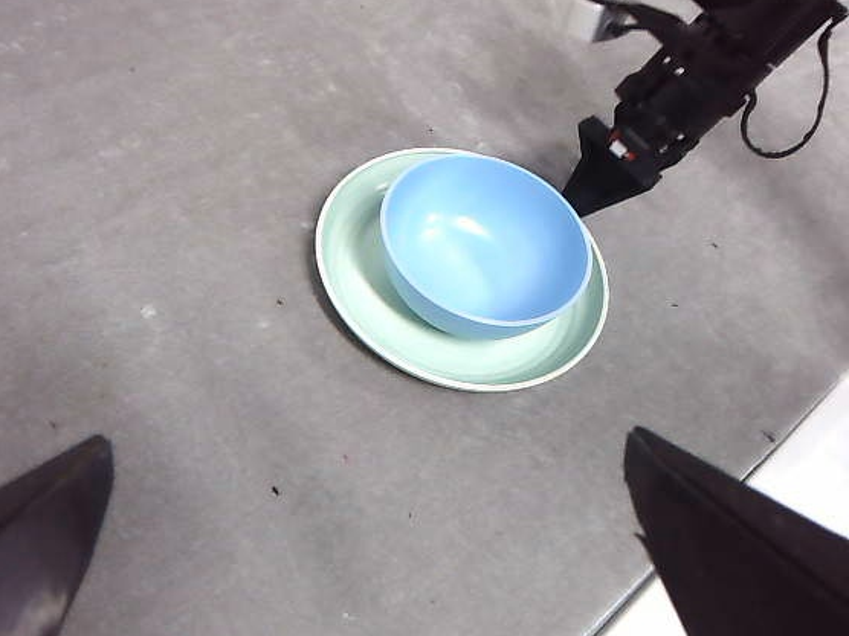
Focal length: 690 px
For the fingertips to be even with the blue bowl near (483, 238), the arm must advance 372 millimetres.
For the fingertips to be even with the green plate near (368, 301), the arm must advance 310 millimetres.
To reach the blue bowl near (483, 238), the hand has to go right.
